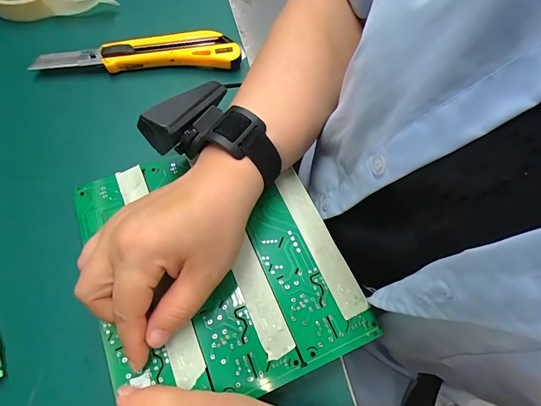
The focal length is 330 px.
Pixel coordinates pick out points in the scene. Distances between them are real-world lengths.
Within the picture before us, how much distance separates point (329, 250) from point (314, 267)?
0.68 inches

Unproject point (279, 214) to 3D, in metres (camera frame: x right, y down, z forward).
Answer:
(0.007, 0.009, 0.262)

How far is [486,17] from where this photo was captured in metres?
0.137

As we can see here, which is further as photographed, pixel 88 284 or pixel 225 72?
pixel 225 72

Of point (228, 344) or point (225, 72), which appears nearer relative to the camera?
point (228, 344)

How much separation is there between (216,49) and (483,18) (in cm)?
23.6

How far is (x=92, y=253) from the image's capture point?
205 mm

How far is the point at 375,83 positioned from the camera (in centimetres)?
18.2

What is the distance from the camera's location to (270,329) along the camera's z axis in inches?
8.81

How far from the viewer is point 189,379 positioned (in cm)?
21.1

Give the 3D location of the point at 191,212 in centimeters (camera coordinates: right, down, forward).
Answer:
(-4.6, 0.5, 19.4)

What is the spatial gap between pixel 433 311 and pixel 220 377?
0.442 feet

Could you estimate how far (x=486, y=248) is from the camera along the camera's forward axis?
13.5 cm

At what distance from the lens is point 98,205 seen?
0.862 feet

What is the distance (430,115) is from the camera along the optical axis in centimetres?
16.2

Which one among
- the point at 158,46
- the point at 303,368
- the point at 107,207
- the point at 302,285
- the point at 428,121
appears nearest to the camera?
the point at 428,121

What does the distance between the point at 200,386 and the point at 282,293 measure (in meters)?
0.077

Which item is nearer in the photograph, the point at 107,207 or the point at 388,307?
the point at 388,307

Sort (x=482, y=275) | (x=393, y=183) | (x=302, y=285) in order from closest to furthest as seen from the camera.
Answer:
(x=482, y=275) < (x=393, y=183) < (x=302, y=285)

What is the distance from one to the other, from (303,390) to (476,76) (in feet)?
0.694

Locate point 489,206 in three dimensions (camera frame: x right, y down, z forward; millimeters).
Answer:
(89, 2, 135)

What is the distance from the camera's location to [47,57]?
314mm

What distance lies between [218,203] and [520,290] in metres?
0.151
